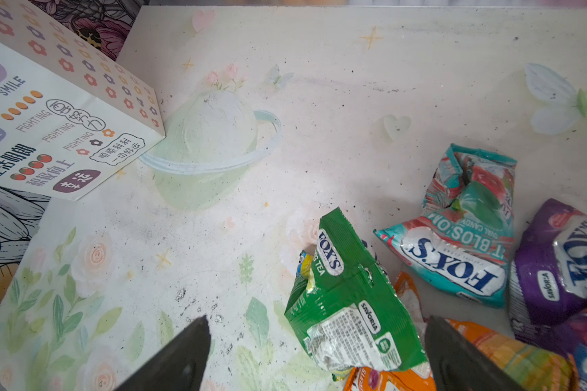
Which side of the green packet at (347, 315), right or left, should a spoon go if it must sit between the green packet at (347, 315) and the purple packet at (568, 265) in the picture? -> right
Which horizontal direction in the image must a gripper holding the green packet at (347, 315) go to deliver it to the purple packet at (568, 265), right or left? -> right
